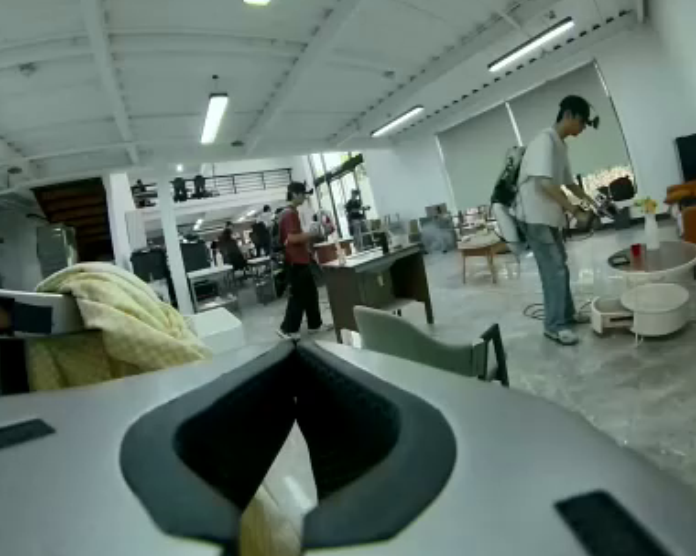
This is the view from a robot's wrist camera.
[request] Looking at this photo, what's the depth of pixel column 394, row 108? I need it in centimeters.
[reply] Somewhere near 371.3 centimeters.
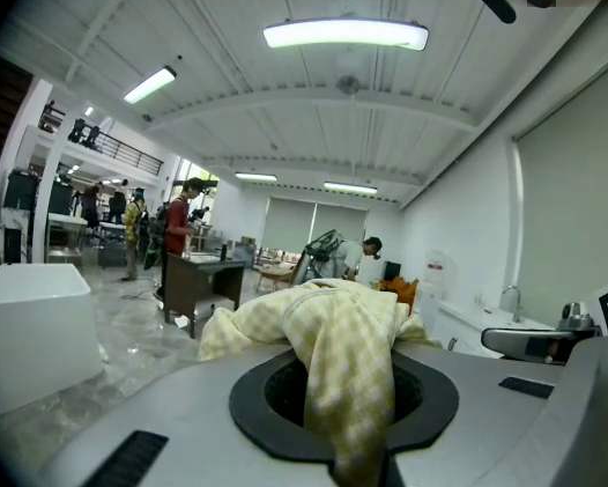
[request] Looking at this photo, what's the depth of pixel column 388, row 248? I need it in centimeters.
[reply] Somewhere near 426.1 centimeters.
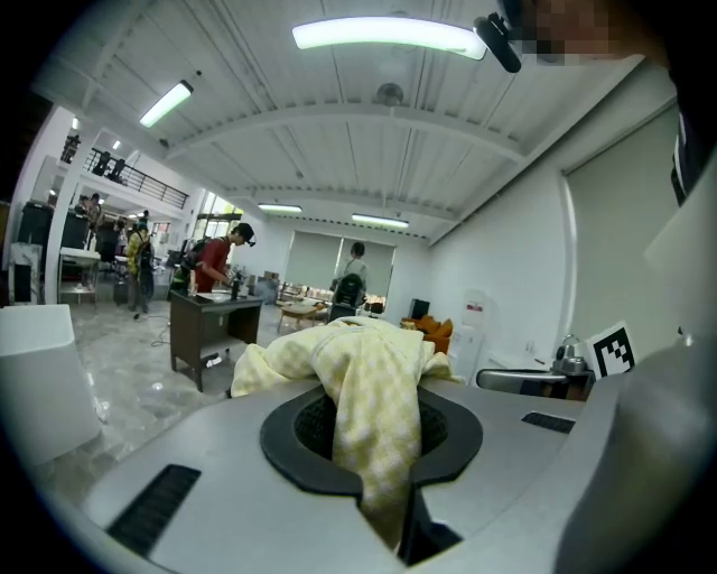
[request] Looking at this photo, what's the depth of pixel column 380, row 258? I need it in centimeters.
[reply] Somewhere near 450.1 centimeters.
